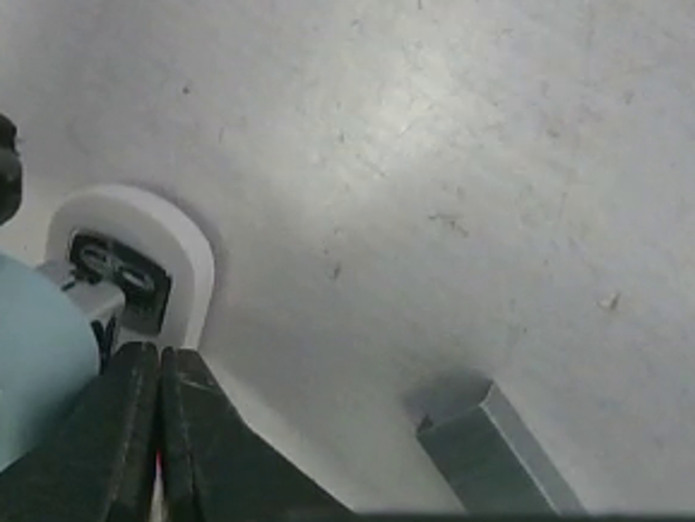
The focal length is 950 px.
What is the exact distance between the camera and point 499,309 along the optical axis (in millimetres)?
143

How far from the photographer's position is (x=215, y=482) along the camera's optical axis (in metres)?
0.089

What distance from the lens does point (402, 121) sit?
13.9 cm

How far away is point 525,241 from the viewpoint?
0.139m

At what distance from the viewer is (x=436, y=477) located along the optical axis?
0.507 ft

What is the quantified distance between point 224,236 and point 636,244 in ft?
0.200

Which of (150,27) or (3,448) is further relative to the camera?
(150,27)

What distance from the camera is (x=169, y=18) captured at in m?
0.145

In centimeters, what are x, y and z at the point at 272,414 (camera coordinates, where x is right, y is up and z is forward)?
(-1.3, -2.6, 16.1)

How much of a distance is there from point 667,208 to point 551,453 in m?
0.040

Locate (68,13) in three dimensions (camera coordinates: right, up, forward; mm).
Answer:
(-46, 41, 151)

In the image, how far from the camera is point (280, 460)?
0.096m

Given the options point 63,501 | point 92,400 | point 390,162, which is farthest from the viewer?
point 390,162

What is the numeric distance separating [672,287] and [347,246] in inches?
1.76

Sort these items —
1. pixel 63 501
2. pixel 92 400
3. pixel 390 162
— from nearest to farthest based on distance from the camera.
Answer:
pixel 63 501 → pixel 92 400 → pixel 390 162

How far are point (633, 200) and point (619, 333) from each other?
19mm

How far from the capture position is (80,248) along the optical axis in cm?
15.5

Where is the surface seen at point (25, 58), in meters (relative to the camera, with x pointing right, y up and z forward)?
(-0.055, 0.035, 0.156)

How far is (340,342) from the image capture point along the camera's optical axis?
15.3 cm

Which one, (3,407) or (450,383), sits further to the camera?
(450,383)

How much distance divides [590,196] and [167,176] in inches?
2.55

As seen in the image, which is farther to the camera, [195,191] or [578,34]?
[195,191]

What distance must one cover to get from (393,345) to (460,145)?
0.033 metres
